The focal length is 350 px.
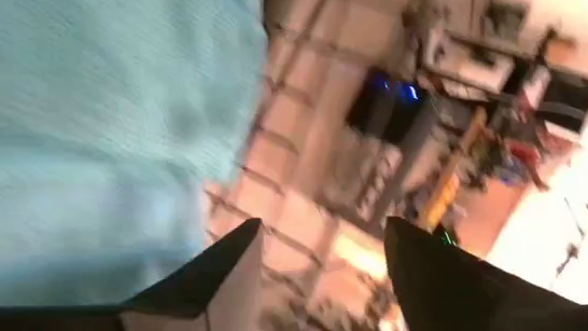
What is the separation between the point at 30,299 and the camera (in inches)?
4.77

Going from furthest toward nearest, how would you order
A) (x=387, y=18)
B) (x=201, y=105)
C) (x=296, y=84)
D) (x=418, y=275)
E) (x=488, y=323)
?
1. (x=387, y=18)
2. (x=296, y=84)
3. (x=201, y=105)
4. (x=418, y=275)
5. (x=488, y=323)

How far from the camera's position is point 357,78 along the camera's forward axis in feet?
8.37

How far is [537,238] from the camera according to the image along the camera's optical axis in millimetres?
3012

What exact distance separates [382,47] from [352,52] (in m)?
0.40

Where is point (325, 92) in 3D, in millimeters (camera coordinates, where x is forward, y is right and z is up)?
(2361, 214, 491)

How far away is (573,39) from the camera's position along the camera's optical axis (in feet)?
10.23

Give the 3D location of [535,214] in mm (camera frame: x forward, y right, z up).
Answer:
(3016, 2118, -425)

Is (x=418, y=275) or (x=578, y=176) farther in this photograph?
(x=578, y=176)

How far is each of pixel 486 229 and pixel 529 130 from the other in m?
0.90

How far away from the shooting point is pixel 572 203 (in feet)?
9.59

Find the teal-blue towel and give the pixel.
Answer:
[72,118]

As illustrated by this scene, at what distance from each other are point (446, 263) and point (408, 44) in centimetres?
312.6

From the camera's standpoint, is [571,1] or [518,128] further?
[571,1]

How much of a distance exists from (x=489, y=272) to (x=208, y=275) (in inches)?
2.19

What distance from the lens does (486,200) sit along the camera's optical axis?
305.6 centimetres

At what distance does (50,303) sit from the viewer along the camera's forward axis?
12.6 cm

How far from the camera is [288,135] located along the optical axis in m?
2.23
